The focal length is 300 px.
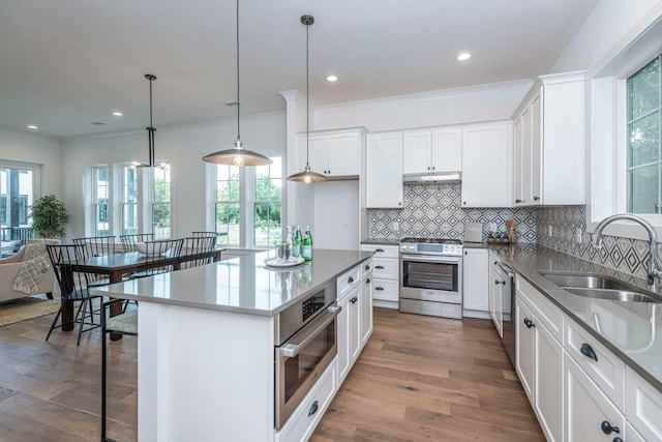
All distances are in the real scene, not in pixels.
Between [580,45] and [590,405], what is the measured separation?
289cm

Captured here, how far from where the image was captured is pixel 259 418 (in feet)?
4.27

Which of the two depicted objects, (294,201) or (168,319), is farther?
(294,201)

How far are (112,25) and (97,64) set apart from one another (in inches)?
39.7

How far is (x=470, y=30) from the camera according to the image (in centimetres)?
278

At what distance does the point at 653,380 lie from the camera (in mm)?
728

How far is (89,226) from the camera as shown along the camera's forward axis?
261 inches

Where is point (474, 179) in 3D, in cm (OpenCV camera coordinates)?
(182, -53, 386)

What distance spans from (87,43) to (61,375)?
9.95 ft

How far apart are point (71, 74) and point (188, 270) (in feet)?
11.2

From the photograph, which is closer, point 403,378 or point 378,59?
point 403,378

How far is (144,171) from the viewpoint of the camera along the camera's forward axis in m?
6.02

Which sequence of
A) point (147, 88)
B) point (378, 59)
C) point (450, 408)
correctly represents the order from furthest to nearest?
point (147, 88) → point (378, 59) → point (450, 408)

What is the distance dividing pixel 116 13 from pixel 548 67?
429 cm

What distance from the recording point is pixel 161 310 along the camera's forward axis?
4.72ft

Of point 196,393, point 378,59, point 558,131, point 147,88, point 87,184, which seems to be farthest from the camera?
point 87,184

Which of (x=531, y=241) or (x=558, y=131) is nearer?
(x=558, y=131)

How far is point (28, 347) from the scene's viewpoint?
2.91m

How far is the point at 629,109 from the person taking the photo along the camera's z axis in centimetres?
214

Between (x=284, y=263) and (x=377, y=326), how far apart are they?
1.76 metres

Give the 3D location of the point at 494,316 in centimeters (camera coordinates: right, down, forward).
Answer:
(175, 101, 324)

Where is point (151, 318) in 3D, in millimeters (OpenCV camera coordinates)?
(-849, 460, 1437)

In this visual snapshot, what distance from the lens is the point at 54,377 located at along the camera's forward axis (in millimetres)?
2398
